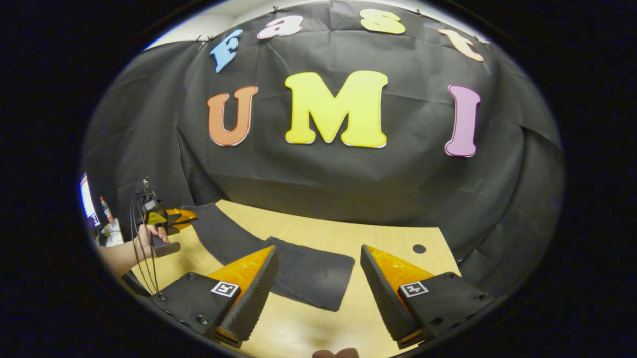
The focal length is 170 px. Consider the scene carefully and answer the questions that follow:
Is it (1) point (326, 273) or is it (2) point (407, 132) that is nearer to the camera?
(1) point (326, 273)

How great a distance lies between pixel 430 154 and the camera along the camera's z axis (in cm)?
44.8

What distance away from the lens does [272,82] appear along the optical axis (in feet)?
1.66

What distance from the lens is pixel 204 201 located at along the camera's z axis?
75.3 cm

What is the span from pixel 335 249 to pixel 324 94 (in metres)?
0.59

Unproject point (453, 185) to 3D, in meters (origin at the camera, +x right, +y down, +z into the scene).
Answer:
(0.528, 0.025, 0.474)

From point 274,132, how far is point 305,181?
0.24 m

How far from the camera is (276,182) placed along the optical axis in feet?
2.09

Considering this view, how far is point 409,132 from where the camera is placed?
0.45 meters

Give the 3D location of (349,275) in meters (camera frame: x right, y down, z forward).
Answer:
(0.087, 0.306, 0.374)

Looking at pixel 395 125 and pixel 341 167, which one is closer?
pixel 395 125

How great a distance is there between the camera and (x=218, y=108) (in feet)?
1.87

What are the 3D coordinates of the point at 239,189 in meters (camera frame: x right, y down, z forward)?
(-0.380, 0.056, 0.709)

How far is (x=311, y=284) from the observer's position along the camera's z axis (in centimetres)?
34.4

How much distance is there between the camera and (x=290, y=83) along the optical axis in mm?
490

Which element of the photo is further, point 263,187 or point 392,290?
point 263,187

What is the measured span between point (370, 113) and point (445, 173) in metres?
0.37

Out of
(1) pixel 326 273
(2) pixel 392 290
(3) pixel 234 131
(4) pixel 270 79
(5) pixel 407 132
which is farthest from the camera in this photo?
(3) pixel 234 131

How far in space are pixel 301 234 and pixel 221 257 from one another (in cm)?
31.4

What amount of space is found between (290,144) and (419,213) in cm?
60.1

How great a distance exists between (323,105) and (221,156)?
1.683ft

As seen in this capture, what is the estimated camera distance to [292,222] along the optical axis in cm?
65.4

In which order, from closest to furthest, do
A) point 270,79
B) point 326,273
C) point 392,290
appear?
point 392,290 < point 326,273 < point 270,79
